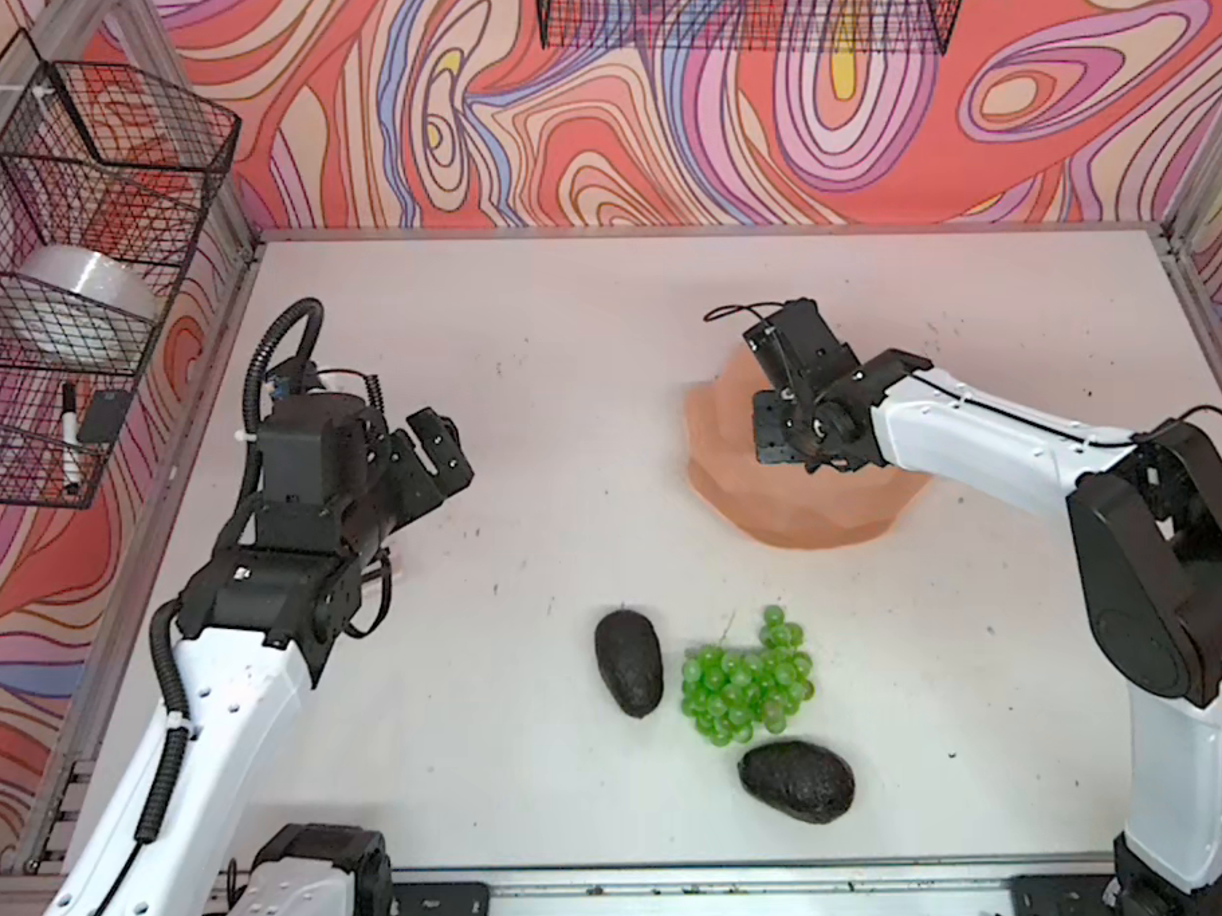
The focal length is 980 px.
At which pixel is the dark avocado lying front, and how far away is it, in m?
(806, 782), 0.774 m
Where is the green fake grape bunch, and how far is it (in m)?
(731, 696), 0.805 m
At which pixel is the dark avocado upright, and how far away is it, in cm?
(629, 656), 84.0 cm
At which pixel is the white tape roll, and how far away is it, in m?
(102, 290), 0.737 m
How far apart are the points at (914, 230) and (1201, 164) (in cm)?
36.3
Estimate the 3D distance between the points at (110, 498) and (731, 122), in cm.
77.9
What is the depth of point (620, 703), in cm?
83.5
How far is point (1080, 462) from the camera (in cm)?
56.0
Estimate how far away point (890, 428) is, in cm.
68.3
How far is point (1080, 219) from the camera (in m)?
1.29
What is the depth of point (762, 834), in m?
0.80
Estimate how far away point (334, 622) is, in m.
0.56
